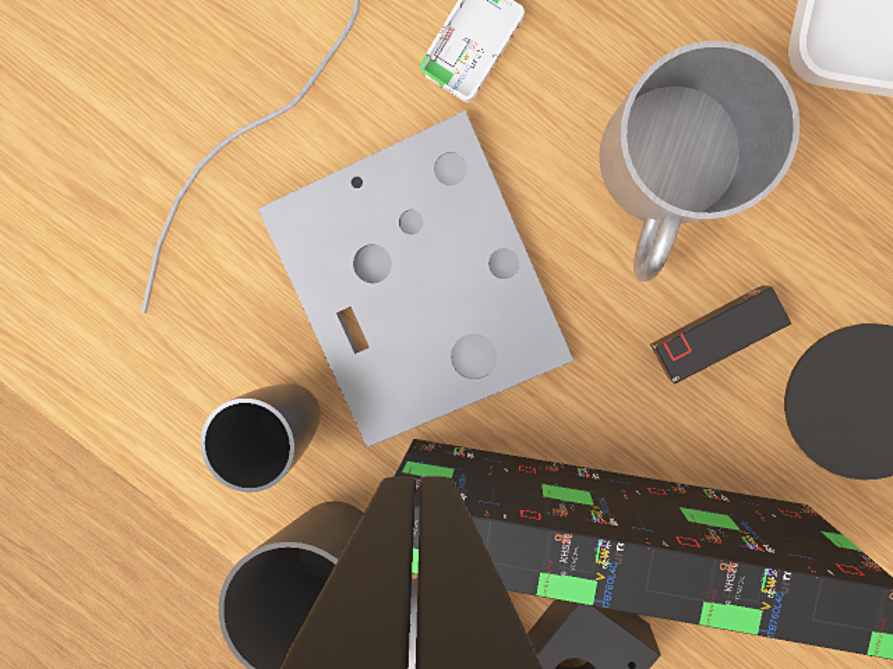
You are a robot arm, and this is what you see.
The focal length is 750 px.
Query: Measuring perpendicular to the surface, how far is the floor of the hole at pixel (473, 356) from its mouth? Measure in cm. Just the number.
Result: 0.4
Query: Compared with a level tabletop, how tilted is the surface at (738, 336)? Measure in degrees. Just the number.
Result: 0
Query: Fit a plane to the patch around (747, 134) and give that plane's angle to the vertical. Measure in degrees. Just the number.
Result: 0
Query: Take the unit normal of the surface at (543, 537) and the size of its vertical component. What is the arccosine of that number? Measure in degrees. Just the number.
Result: 2
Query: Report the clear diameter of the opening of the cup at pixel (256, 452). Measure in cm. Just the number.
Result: 4.9
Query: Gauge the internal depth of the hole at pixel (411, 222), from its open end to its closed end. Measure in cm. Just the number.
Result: 0.5
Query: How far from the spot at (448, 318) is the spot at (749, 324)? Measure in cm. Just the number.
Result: 18.3
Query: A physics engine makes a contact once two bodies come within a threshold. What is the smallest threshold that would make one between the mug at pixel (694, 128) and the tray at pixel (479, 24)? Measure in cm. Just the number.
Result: 7.8
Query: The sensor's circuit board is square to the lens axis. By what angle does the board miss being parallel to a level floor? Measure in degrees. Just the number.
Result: 8
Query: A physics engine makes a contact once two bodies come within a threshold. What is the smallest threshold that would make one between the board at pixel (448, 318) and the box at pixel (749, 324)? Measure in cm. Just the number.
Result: 4.9
